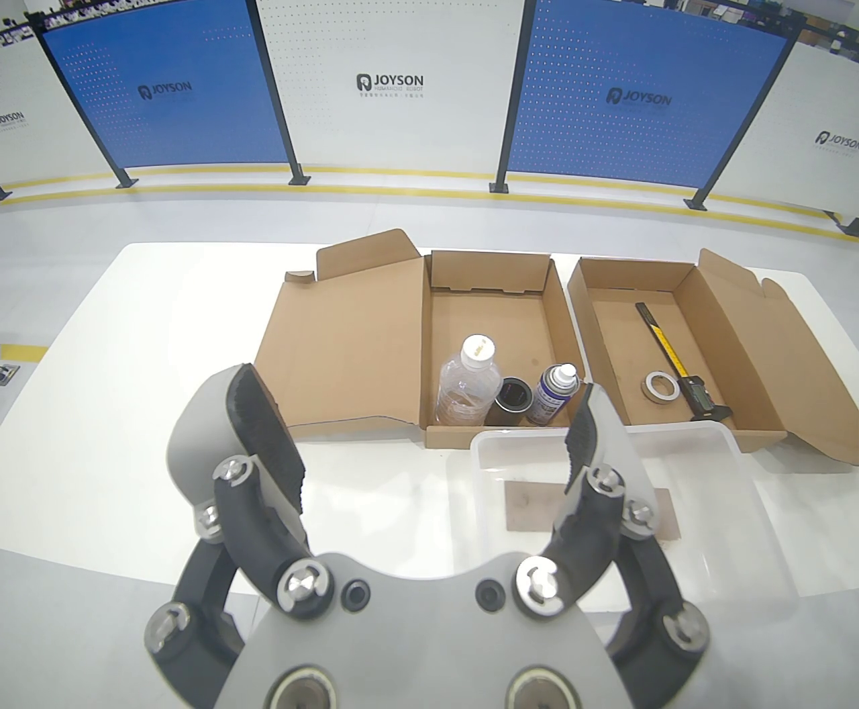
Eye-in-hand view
For a 0.6 inches opening, is the spray can at pixel x=559, y=383 narrow enough? (Y/N)
N

